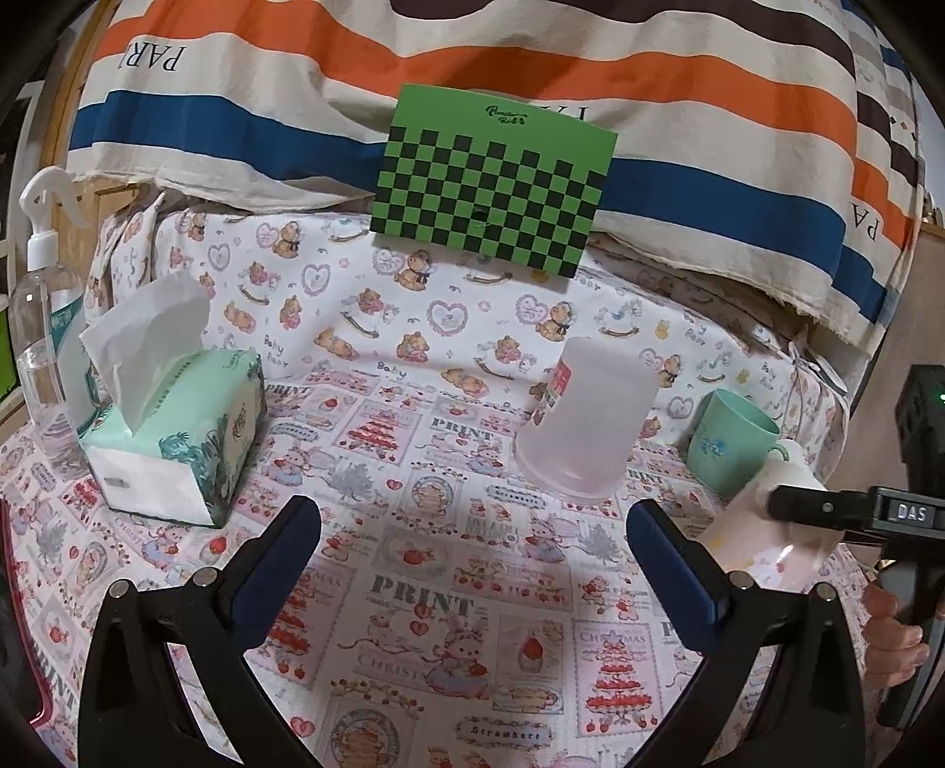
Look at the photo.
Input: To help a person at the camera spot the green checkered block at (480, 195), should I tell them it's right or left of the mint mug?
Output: left
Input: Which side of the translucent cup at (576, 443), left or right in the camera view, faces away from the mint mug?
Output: left
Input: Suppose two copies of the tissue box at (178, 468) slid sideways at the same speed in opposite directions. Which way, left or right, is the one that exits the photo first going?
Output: left
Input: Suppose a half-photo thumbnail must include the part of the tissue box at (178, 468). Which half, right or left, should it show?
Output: left
